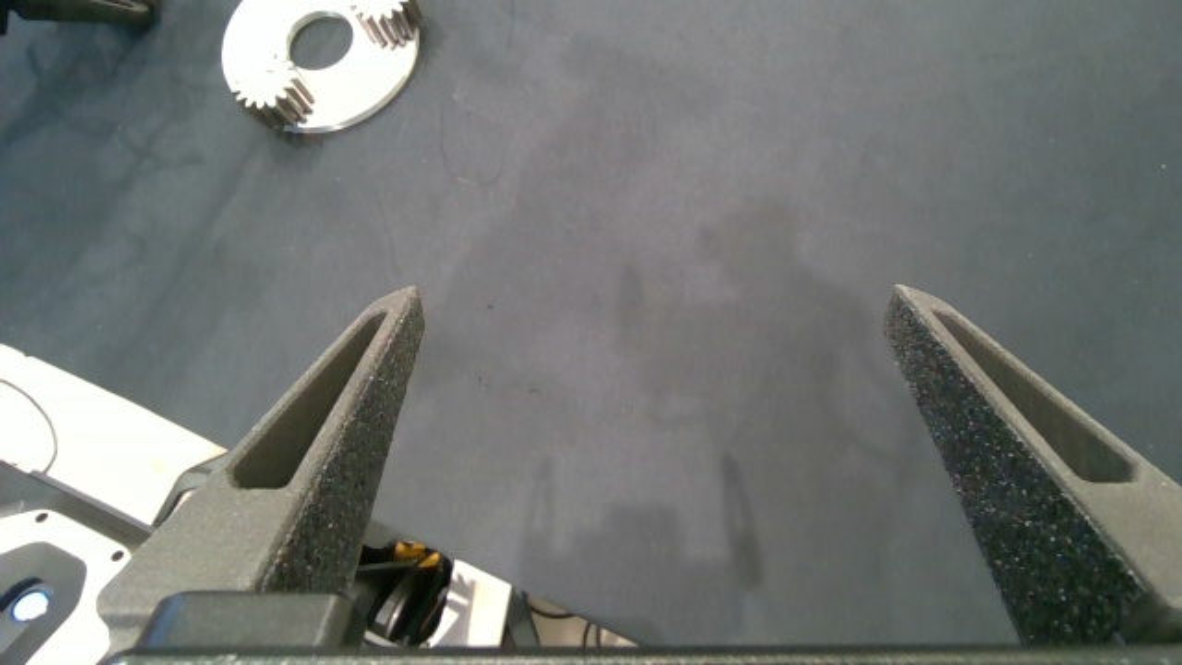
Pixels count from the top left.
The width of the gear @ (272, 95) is 4 centimetres.
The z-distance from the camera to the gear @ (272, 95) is 38 centimetres.
